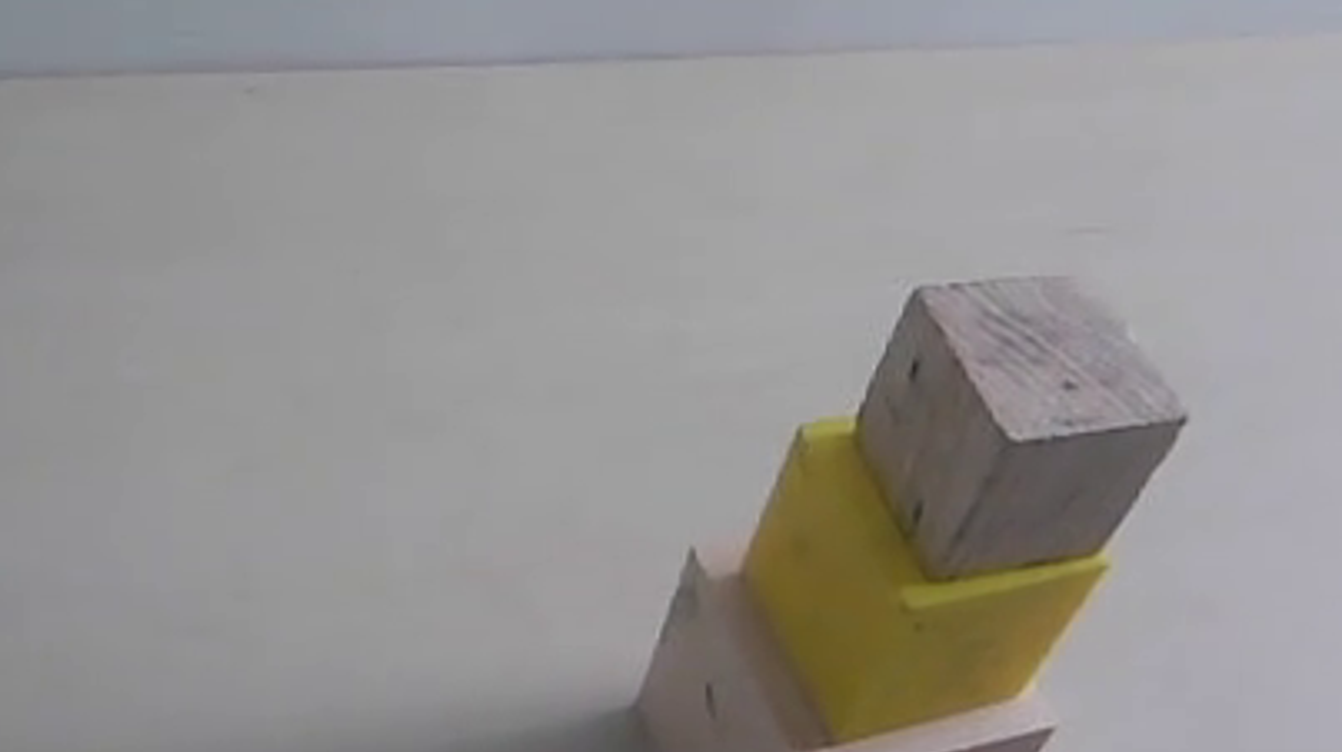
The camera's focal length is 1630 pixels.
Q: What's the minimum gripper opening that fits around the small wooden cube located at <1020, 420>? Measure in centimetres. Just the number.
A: 7.4
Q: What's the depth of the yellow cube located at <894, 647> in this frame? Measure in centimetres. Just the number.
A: 39.6
